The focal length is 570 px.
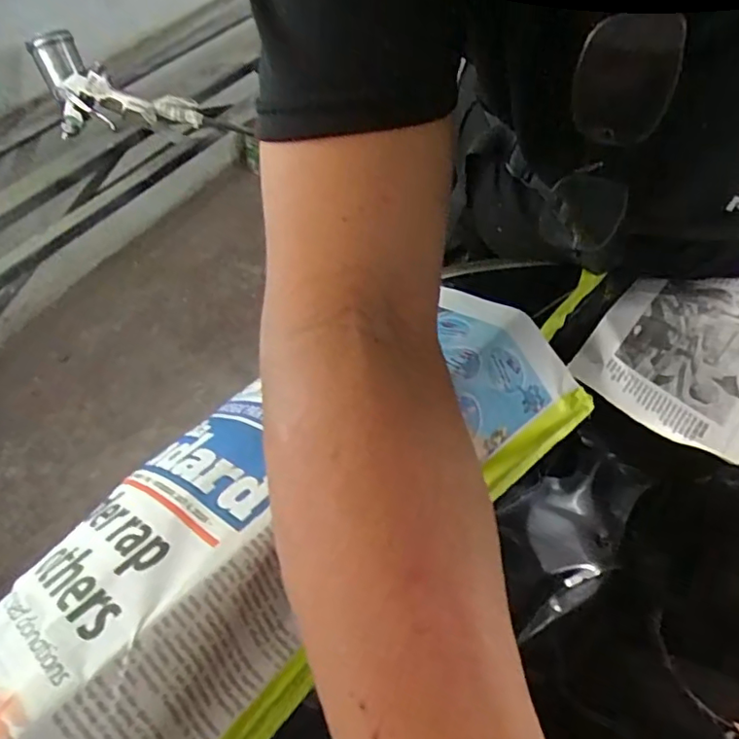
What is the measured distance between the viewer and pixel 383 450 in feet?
0.609

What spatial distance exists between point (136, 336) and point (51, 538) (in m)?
0.445

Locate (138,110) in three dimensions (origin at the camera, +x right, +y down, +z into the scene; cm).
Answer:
(-37.3, -41.9, 92.3)

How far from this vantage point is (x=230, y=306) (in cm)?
138.1

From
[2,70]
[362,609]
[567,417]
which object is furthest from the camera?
[2,70]

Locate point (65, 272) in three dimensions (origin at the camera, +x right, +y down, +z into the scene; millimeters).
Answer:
(-572, -182, 1075)

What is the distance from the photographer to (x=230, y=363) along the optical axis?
53.62 inches

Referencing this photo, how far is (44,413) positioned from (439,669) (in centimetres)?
122.8

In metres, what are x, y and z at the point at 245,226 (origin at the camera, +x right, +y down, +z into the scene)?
(-0.323, -0.374, 1.488)

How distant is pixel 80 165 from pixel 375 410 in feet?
3.210

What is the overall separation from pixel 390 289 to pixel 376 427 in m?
0.057

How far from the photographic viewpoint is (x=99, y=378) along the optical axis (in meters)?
1.202

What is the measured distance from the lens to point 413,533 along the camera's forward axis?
172 mm

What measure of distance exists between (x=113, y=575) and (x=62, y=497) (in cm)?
103.5

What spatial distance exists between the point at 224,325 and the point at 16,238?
22.70 inches

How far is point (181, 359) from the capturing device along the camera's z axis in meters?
1.292

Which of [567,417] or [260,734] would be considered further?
[567,417]

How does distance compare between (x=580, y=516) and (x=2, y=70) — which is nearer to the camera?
(x=580, y=516)

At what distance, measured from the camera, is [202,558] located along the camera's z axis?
0.739 ft

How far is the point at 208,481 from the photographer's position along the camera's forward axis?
10.24 inches

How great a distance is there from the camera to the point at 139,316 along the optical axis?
50.10 inches

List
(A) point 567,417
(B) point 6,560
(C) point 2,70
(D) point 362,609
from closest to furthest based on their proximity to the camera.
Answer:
(D) point 362,609
(A) point 567,417
(C) point 2,70
(B) point 6,560

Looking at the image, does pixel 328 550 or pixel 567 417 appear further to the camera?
pixel 567 417
